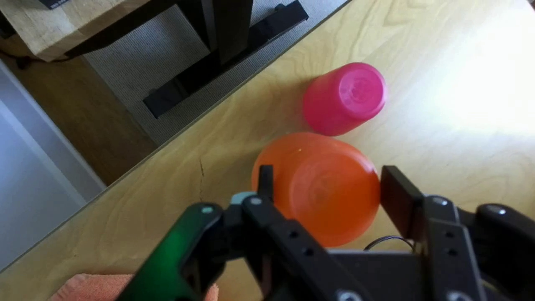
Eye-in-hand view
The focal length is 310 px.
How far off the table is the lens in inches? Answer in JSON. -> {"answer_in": 14.2}
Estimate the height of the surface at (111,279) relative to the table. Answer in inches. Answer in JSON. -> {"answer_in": 0.6}
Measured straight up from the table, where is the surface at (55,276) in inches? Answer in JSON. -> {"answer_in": 0.0}
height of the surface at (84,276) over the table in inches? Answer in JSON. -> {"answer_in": 0.6}
